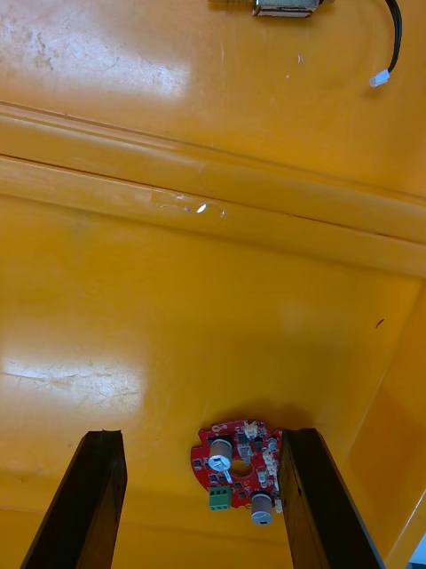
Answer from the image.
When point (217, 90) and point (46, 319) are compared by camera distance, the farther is point (46, 319).
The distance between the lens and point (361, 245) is 15 centimeters.
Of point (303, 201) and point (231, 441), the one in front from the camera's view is point (303, 201).
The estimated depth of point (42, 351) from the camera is 24 centimeters.
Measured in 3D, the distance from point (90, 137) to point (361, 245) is 12 centimeters.
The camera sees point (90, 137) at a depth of 14 centimeters.
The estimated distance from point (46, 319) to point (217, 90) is 18 centimeters.
